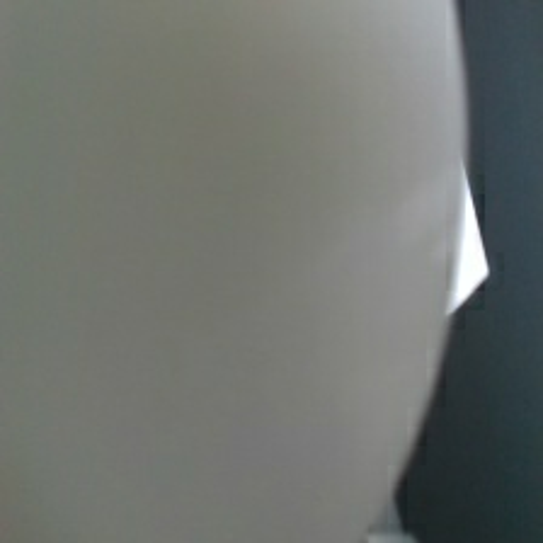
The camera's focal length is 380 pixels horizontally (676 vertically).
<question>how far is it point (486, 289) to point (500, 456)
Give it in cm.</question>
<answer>6.7cm.</answer>
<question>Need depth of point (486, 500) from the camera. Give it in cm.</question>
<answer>24.1cm.</answer>
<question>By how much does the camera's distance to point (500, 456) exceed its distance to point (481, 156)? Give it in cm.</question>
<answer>4.1cm.</answer>
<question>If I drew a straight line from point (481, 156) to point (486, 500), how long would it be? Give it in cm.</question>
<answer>12.6cm.</answer>
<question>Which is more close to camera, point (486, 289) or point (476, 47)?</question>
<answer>Point (476, 47).</answer>
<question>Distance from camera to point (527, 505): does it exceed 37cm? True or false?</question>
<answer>False.</answer>
